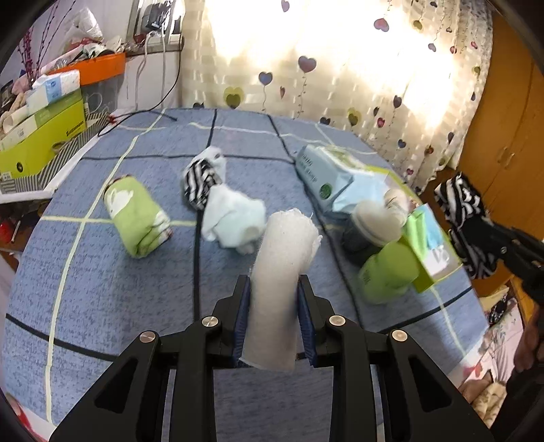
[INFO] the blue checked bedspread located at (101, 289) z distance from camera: 5.9 inches
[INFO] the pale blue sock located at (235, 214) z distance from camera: 8.2 inches
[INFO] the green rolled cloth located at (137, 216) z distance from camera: 7.3 inches
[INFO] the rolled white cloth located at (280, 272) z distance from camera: 4.5 inches
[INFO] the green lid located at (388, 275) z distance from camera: 7.2 inches
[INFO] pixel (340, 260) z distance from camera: 9.8 inches
